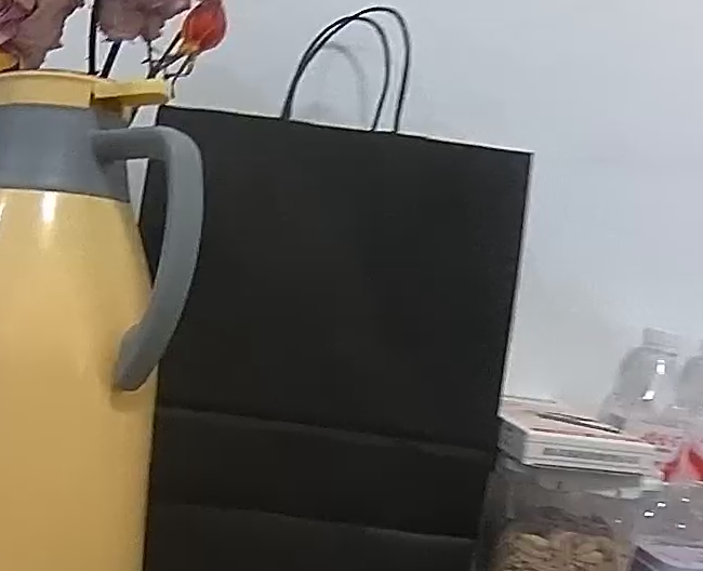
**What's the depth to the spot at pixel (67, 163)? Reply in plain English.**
Estimated at 38.6 centimetres.

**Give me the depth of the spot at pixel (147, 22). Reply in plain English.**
I'd say 44.8 centimetres.

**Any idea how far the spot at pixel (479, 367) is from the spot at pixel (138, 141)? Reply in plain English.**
It comes to 27.0 centimetres.

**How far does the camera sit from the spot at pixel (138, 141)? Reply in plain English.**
Estimated at 37.9 centimetres.

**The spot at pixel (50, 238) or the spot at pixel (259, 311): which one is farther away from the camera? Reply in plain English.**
Probably the spot at pixel (259, 311).

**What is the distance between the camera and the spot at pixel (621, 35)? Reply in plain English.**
Estimated at 66.3 centimetres.

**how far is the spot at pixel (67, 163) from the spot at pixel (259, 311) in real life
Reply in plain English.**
Roughly 18.1 centimetres in a straight line.

